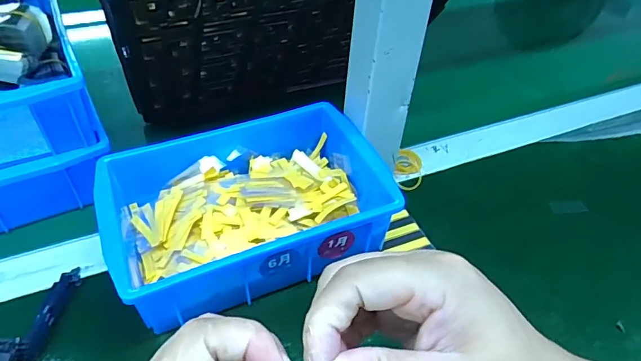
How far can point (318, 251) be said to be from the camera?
0.319m

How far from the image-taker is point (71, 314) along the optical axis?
0.315 metres

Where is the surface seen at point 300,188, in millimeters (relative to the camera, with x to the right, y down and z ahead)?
(-16, 6, 367)

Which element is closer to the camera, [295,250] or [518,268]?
[295,250]

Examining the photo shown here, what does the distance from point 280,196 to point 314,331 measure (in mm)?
200

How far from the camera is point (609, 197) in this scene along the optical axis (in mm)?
422

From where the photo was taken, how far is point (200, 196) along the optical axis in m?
0.356

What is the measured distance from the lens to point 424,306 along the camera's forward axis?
0.549ft

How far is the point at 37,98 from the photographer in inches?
12.28

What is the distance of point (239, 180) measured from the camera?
383 mm

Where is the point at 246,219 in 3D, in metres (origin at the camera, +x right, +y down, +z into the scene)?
(-0.056, 0.030, 0.343)

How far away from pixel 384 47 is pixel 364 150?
7.9 centimetres

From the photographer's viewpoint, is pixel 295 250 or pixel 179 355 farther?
pixel 295 250

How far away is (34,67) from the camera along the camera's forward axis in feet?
1.138

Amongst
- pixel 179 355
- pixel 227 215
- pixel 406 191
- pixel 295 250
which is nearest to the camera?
pixel 179 355

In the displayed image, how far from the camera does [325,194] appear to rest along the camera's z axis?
363 mm

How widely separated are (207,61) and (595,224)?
0.379 metres

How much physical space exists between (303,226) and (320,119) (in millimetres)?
105

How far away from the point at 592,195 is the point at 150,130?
0.455m

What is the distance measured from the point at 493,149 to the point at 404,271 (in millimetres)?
336

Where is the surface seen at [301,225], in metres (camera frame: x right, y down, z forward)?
(-0.015, 0.036, 0.351)

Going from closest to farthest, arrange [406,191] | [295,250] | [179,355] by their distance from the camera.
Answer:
[179,355], [295,250], [406,191]

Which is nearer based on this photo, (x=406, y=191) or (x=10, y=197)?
(x=10, y=197)
